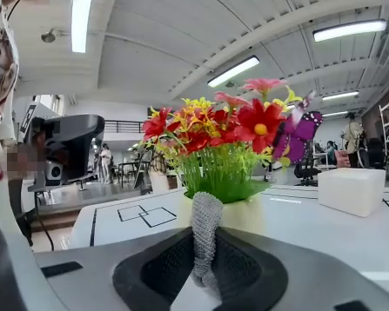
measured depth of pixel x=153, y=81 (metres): 3.08
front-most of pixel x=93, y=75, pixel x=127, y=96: pixel x=93, y=75
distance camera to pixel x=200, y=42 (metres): 1.96
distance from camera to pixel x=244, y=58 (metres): 2.36
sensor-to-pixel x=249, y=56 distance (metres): 2.26
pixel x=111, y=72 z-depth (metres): 2.40
